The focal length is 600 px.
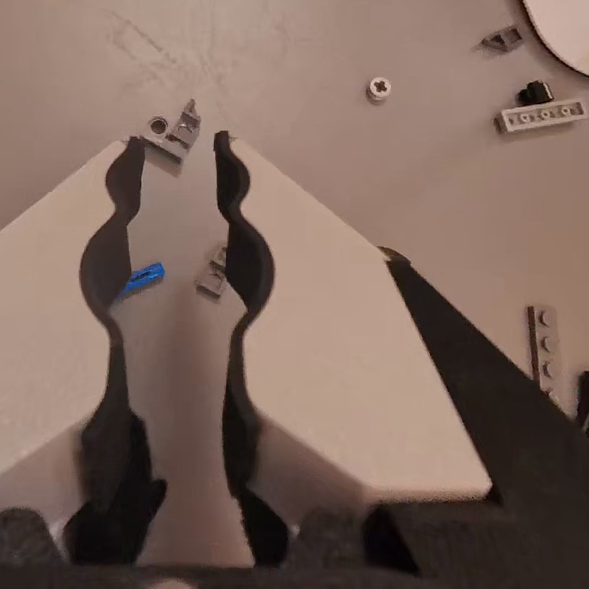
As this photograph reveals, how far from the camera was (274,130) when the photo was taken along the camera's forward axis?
0.206m

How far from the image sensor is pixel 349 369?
82 mm

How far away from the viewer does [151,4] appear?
197 mm

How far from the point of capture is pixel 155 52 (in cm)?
19.6

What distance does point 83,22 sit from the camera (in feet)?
0.622

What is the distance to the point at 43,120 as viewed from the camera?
7.21 inches

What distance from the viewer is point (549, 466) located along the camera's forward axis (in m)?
0.076
